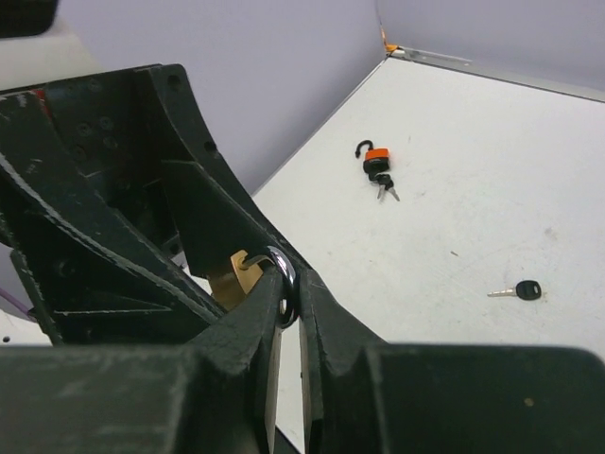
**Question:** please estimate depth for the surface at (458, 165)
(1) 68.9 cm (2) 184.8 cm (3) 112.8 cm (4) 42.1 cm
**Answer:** 1

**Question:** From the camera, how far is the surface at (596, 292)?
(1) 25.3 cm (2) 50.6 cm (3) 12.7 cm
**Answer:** 2

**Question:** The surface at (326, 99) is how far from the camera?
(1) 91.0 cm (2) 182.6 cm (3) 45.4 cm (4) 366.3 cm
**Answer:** 1

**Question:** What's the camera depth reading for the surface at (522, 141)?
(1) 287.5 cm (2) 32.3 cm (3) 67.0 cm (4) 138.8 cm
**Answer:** 3

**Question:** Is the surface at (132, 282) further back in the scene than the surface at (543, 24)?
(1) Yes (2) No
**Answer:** 2

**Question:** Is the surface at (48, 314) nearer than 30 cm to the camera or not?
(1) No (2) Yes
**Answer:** 2

